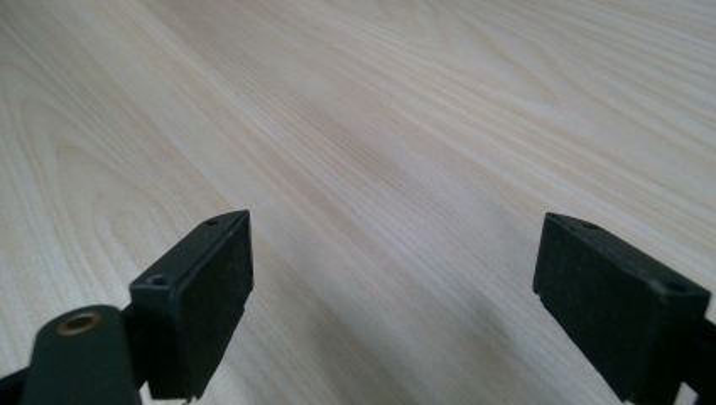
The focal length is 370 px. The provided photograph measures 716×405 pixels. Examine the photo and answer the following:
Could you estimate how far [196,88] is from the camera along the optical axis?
0.583 feet

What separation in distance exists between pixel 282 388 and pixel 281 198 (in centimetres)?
6.8

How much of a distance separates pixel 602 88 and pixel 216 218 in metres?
0.172

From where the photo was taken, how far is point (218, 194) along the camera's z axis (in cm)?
14.7

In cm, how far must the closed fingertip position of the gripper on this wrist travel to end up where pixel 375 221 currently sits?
2.6

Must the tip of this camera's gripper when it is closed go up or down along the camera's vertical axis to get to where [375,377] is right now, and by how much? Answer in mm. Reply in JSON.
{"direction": "down", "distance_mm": 47}

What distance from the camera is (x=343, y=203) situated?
0.468 feet

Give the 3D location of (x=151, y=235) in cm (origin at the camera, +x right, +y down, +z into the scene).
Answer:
(-7.9, 1.3, 14.0)

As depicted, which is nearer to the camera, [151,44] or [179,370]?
[179,370]

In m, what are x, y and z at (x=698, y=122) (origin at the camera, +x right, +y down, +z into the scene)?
(0.141, -0.033, 0.151)

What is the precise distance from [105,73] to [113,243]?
4.04 inches

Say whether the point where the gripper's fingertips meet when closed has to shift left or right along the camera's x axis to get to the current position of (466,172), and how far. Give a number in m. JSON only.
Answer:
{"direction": "right", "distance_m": 0.035}

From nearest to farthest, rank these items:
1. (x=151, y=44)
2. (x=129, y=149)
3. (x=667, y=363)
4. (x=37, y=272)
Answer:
(x=667, y=363), (x=37, y=272), (x=129, y=149), (x=151, y=44)

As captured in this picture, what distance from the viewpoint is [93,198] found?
15.0 centimetres

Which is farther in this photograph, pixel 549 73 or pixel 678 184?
pixel 549 73

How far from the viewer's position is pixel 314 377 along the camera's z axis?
113mm

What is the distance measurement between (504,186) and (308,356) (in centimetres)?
9.5

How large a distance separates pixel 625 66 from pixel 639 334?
6.13 inches

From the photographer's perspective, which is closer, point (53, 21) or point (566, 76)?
point (566, 76)

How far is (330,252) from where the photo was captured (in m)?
0.133

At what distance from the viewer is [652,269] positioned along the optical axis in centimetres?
6.6

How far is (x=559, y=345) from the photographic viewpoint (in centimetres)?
11.3

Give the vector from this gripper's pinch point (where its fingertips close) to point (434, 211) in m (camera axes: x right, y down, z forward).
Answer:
(0.020, -0.003, 0.026)

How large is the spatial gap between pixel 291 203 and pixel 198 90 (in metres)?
0.082

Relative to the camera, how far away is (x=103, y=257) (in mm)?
136

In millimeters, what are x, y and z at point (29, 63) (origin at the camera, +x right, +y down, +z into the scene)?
(-175, -74, 195)

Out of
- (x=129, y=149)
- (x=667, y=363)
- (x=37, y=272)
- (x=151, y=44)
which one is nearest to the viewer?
(x=667, y=363)
